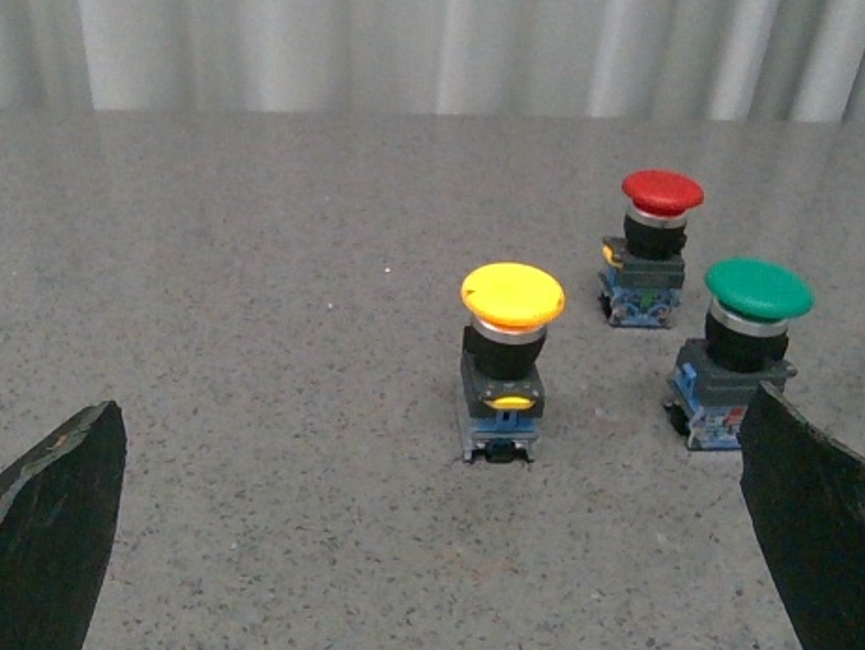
How far is it, along the gripper's heading, from the fingertips to the green button at <757, 289>?
A. 0.16 m
B. 0.11 m
-> A. 0.16 m
Does the extended centerline of the gripper come within 0.051 m of the yellow cap at <512, 296>?
A. No
B. Yes
-> A. No
left or right to line up w/ the green button at <757, 289>?
A. left
B. right
-> B. right
To grab the red-capped button at <661, 193>, do I steer left or right?
A. left
B. right
-> B. right
In this picture, how far from the camera is the yellow cap at <512, 296>?
A. 0.58 m
B. 0.40 m
C. 0.28 m
D. 0.84 m
-> C. 0.28 m
